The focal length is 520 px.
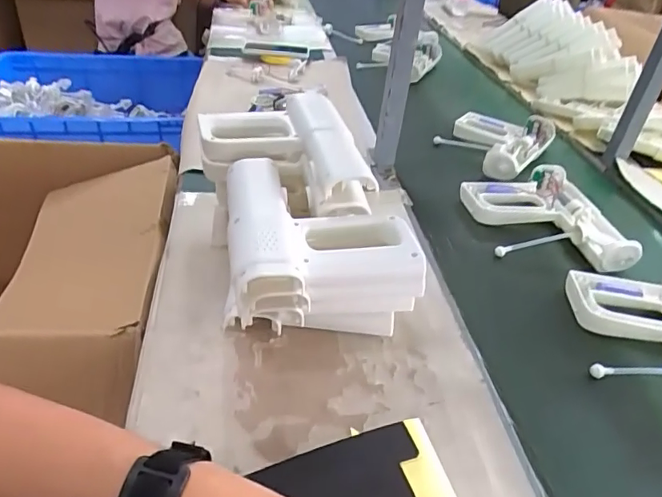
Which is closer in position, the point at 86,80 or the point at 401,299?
the point at 401,299

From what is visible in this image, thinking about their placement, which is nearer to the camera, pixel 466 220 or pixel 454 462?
pixel 454 462

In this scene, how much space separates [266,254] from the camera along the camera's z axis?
1.555 feet

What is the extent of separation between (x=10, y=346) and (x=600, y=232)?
762 mm

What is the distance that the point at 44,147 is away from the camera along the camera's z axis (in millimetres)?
884

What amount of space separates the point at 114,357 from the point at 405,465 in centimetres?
32.0

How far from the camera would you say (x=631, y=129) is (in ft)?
3.014

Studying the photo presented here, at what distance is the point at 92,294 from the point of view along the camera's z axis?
753mm

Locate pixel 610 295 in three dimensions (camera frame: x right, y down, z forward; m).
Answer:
(0.339, 0.057, 0.635)

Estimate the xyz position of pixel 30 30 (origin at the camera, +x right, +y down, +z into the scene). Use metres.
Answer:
(-1.089, -0.789, 1.895)

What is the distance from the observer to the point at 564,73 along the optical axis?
48.54 inches

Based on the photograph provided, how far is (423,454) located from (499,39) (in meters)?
1.330

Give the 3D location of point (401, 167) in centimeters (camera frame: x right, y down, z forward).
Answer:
(14.4, -16.4, 106.7)

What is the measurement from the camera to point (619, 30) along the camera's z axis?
1.216m

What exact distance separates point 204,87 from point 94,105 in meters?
0.393

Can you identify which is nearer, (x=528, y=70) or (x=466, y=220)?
(x=466, y=220)

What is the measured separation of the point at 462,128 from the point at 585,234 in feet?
1.320

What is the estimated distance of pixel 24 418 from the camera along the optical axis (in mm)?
325

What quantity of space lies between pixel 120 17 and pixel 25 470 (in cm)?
153.8

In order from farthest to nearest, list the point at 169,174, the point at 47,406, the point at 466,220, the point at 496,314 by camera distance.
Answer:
the point at 169,174
the point at 466,220
the point at 496,314
the point at 47,406

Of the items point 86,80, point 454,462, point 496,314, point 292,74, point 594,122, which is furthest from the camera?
point 86,80

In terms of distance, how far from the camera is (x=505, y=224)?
0.771 meters

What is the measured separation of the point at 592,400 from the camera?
0.571 m
